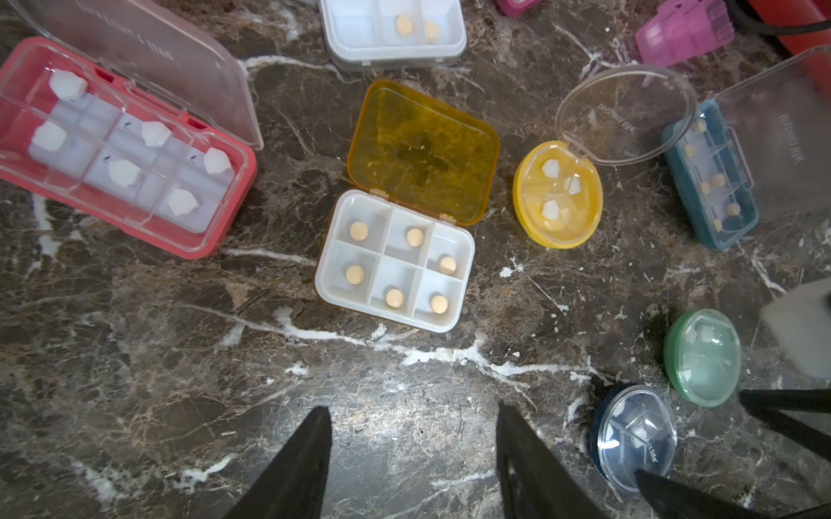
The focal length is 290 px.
Measured from the gripper's fingertips, the farther of the white pillbox near (395, 261) and the red pillbox near (126, 152) is the red pillbox.
between the round yellow pillbox near (557, 193) and the blue pillbox near (710, 175), the one farther from the fingertips is the blue pillbox.
